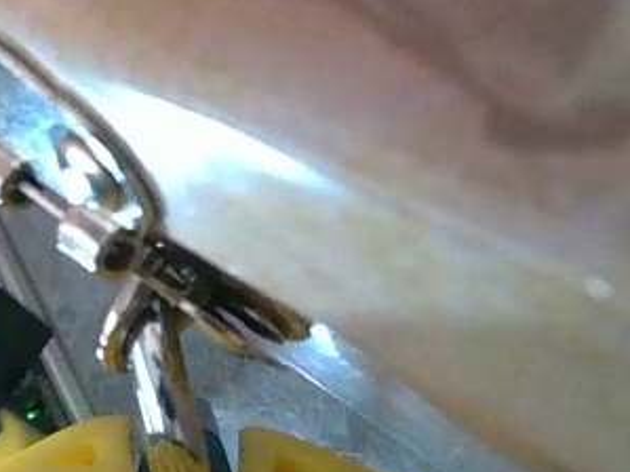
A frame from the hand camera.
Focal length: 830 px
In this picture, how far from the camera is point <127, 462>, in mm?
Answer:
79 millimetres or so.
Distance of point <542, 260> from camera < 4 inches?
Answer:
Yes.
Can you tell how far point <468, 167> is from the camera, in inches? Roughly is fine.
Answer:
Point <468, 167> sits about 2 inches away.
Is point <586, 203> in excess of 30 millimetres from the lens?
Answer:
Yes.
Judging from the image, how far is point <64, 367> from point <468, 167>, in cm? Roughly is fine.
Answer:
47 centimetres or so.
